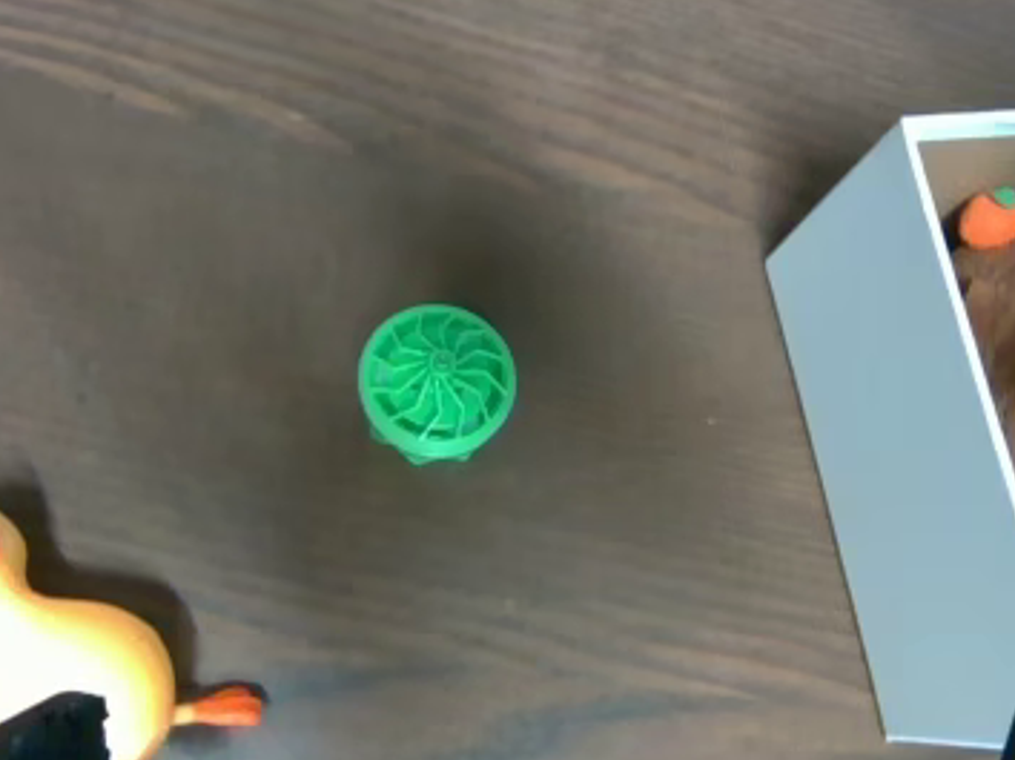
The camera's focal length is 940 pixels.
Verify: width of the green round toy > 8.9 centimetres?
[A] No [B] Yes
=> [A]
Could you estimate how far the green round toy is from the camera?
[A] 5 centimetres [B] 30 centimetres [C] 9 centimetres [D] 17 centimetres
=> [B]
